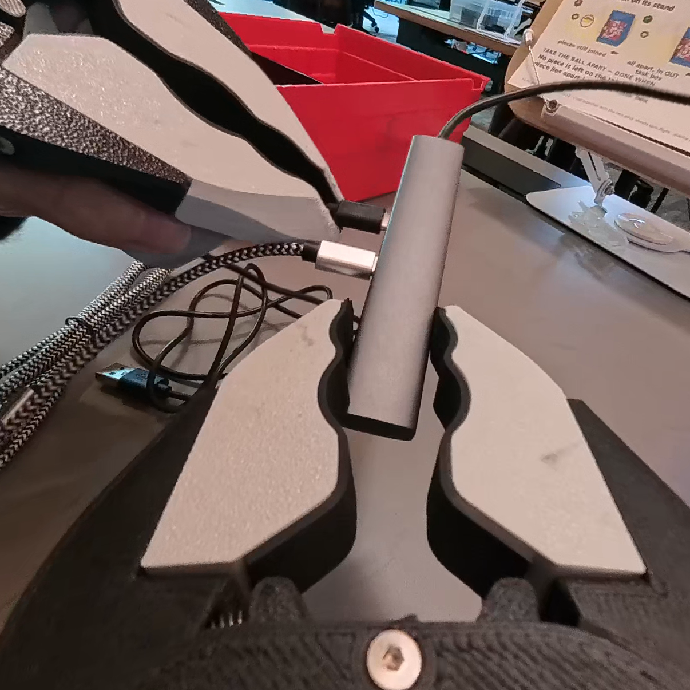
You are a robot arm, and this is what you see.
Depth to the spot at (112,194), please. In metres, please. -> around 0.130 m
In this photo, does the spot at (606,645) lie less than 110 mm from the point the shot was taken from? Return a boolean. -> true
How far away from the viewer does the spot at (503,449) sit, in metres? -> around 0.078 m
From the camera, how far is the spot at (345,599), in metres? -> around 0.166 m
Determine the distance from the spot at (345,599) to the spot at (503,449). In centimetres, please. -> around 11.7 cm
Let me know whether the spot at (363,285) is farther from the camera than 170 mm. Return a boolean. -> true
